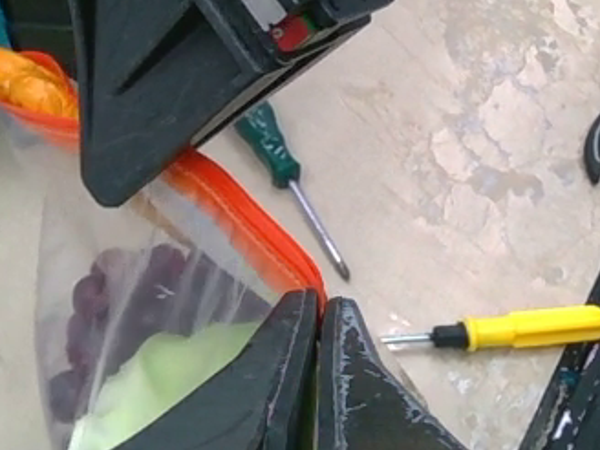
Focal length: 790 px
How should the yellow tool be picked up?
Grasp it by its yellow handle rather than the metal shaft.
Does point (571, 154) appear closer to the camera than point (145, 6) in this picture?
No.
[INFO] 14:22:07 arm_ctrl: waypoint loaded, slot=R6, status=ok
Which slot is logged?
Slot R6
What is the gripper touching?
The gripper appears to be pinching the orange-red edge of a clear bag.
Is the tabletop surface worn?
Yes, the surface has worn, patchy areas.
